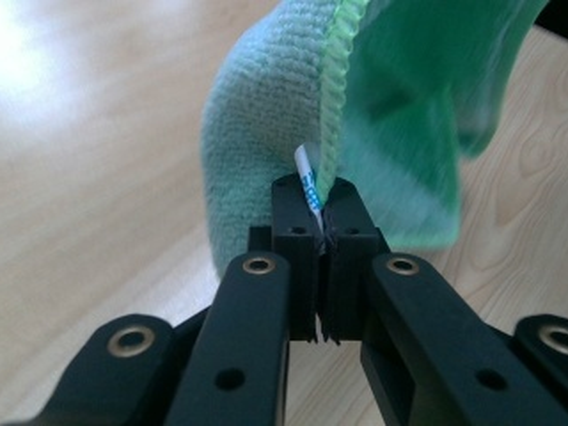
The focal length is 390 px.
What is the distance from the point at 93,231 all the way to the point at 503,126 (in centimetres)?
29.9

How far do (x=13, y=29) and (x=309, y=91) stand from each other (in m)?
0.308

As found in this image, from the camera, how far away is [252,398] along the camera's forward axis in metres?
0.047

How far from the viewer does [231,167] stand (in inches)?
4.63

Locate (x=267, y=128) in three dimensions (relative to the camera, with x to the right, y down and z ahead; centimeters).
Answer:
(-0.5, -2.3, 10.5)

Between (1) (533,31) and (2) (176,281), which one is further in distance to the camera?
(1) (533,31)

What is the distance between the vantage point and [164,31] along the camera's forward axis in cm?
31.3

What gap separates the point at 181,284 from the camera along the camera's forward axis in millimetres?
191

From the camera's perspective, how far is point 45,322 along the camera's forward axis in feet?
0.564

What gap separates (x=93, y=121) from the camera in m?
0.246

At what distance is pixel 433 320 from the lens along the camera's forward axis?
6.0cm

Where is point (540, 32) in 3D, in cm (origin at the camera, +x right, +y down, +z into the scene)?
(26.8, -18.9, 40.0)

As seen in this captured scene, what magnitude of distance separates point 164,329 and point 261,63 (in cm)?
7.0

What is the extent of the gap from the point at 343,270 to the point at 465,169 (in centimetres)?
22.0

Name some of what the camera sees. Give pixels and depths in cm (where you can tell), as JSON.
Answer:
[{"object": "tabletop", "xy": [15, 80], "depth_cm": 25.8}, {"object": "blurred green cloth", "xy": [403, 98]}, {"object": "small white label", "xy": [309, 178], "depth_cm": 9.9}]

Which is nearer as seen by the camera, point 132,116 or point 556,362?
point 556,362

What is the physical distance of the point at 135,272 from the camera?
0.191 m

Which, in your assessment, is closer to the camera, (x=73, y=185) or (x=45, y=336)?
(x=45, y=336)
